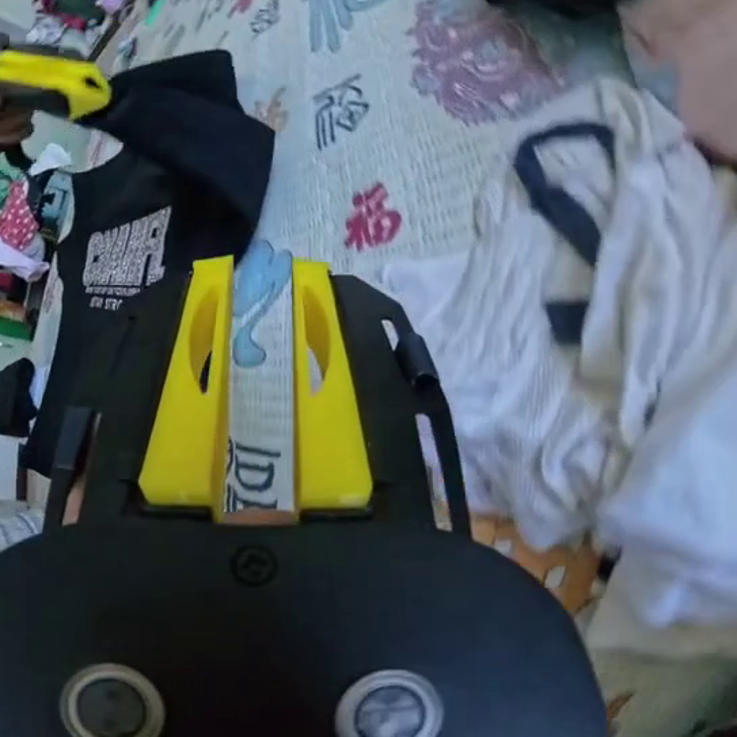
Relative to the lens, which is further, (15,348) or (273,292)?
(15,348)

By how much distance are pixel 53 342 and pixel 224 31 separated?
29.41 inches

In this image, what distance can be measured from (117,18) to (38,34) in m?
0.56

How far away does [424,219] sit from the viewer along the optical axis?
0.772 ft

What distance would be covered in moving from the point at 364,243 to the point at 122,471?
226 millimetres

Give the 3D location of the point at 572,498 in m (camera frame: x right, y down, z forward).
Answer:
(0.086, 0.056, 0.150)

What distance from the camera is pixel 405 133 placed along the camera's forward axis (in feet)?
0.79

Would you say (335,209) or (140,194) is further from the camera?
(140,194)

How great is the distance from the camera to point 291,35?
1.007 feet

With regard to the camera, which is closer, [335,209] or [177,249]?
[335,209]

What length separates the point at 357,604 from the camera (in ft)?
0.17

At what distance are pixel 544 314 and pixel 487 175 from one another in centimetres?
9.7

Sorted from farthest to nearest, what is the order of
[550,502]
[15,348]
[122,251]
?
[15,348], [122,251], [550,502]

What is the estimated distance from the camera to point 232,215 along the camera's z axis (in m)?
0.32

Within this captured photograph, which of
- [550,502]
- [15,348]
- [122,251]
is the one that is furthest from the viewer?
[15,348]

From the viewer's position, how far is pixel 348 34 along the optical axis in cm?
26.7

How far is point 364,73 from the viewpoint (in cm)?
25.8

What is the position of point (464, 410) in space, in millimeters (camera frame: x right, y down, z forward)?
(45, 20, 182)

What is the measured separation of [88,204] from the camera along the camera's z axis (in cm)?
57.2

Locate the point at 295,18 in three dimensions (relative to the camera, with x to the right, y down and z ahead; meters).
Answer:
(-0.059, -0.390, 0.304)

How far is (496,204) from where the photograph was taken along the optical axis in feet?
0.67

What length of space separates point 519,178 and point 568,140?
0.116 feet

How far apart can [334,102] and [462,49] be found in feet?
0.39
